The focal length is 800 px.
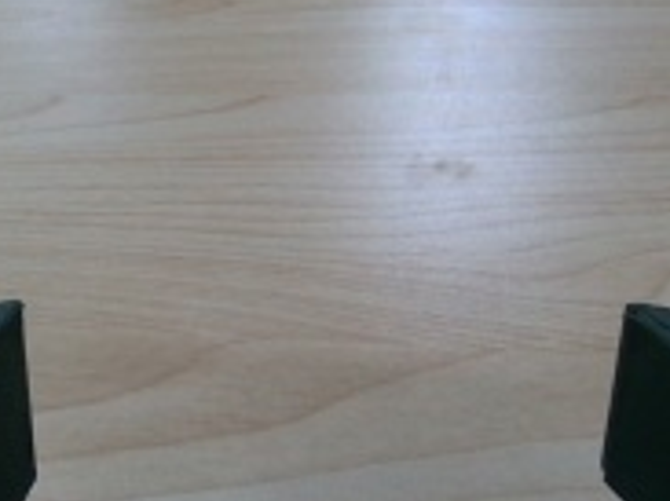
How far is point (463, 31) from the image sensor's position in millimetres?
269

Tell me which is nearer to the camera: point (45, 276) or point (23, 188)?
point (45, 276)

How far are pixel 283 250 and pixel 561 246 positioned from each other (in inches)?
2.59

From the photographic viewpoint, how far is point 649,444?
0.303ft

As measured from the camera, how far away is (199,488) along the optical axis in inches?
5.81

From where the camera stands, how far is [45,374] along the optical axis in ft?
0.548

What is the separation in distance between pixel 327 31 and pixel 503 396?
0.155 meters

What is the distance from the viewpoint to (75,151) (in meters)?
0.226

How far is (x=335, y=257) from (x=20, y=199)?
89 mm

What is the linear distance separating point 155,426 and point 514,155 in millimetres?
121

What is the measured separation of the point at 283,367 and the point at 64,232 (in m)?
0.074

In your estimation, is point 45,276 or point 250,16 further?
point 250,16

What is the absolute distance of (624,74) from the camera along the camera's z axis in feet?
0.809

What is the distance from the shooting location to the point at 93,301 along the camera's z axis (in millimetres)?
183

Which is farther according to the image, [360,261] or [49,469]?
[360,261]

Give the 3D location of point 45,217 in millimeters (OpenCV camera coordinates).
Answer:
(-77, -9, 206)

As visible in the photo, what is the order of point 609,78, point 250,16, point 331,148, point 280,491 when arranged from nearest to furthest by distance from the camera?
point 280,491 → point 331,148 → point 609,78 → point 250,16

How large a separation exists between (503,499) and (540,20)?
17.8 centimetres

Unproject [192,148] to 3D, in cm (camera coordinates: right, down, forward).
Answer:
(-4.1, -2.9, 22.7)

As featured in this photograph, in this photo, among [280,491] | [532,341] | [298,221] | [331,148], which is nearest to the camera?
[280,491]

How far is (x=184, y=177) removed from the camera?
216mm

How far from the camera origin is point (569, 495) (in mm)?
147

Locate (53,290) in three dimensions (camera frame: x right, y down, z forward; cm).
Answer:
(-6.8, 1.0, 18.6)
